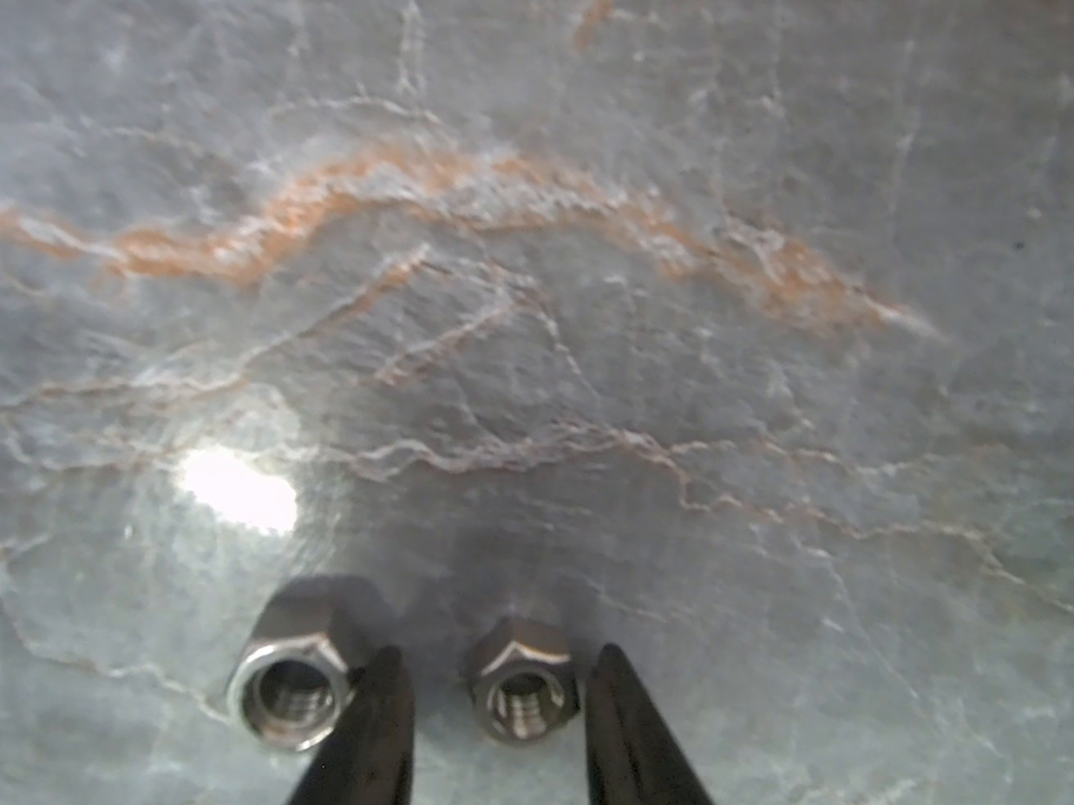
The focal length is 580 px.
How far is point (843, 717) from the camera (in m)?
0.103
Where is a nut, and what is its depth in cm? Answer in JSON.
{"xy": [308, 653], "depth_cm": 8.8}
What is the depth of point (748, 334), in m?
0.087
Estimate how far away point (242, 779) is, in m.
0.097
